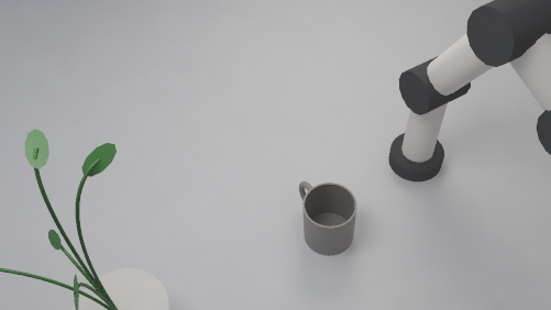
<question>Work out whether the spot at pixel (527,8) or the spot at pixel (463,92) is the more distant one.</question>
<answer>the spot at pixel (463,92)</answer>
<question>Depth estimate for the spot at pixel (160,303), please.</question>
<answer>around 26.2 inches</answer>
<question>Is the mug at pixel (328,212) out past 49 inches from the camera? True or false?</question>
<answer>false</answer>
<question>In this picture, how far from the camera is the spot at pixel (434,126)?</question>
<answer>around 32.1 inches</answer>
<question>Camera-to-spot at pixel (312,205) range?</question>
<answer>around 32.8 inches</answer>
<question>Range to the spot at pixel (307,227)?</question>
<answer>around 31.1 inches</answer>
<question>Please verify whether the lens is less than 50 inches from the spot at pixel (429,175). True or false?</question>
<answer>true</answer>
